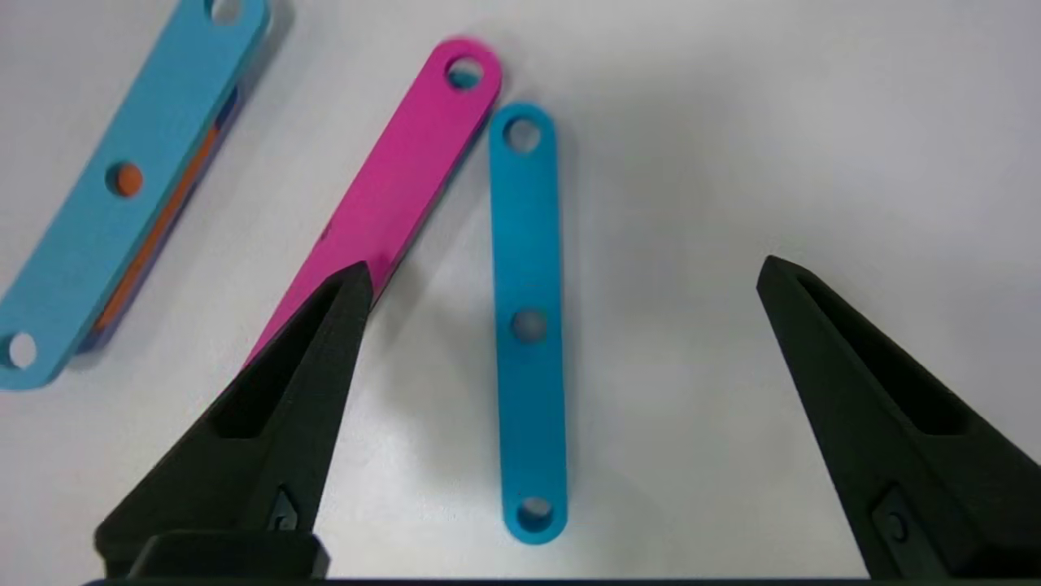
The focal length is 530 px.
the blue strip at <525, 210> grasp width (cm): 1.7
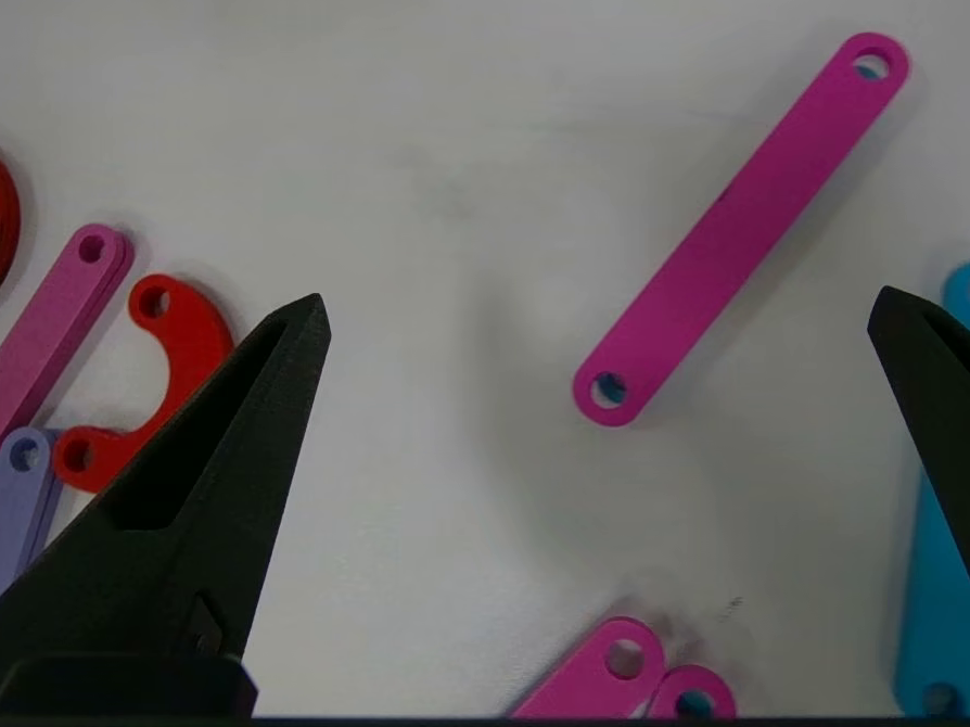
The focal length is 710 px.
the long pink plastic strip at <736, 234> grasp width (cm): 1.9
